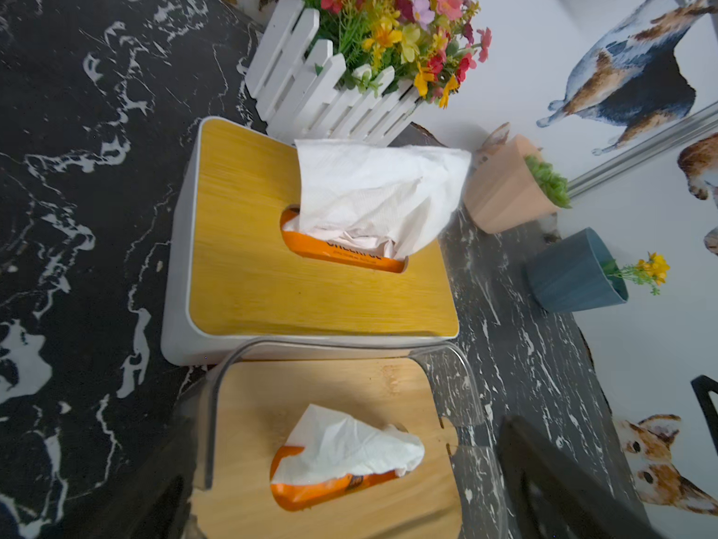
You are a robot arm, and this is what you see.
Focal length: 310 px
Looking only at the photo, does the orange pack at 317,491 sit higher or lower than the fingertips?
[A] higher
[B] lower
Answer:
[B]
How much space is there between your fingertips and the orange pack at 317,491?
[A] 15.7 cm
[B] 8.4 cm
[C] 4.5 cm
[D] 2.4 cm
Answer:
[B]
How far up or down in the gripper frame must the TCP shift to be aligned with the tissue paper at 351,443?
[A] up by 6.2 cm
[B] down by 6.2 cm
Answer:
[B]
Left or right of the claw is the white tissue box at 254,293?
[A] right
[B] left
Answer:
[B]
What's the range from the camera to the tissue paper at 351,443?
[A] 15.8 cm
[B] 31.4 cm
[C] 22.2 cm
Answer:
[A]
